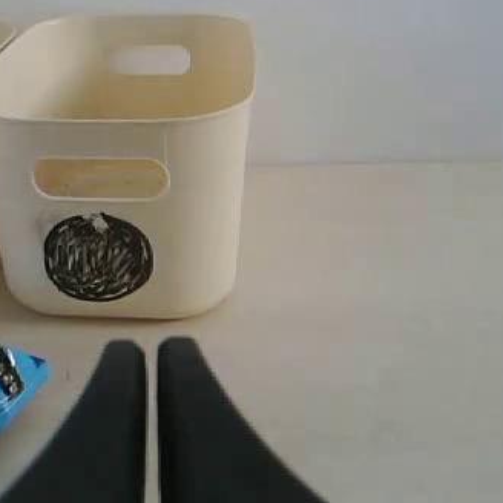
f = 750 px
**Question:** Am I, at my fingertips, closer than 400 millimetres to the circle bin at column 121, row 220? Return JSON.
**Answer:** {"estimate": true}

